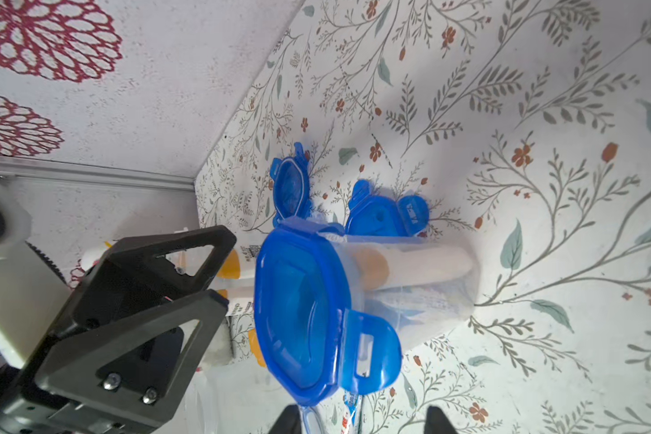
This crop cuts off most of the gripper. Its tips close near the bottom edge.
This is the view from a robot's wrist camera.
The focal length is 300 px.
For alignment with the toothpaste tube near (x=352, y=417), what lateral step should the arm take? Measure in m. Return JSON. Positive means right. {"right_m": -0.013}
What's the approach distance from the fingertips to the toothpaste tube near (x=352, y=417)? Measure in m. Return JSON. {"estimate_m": 0.165}
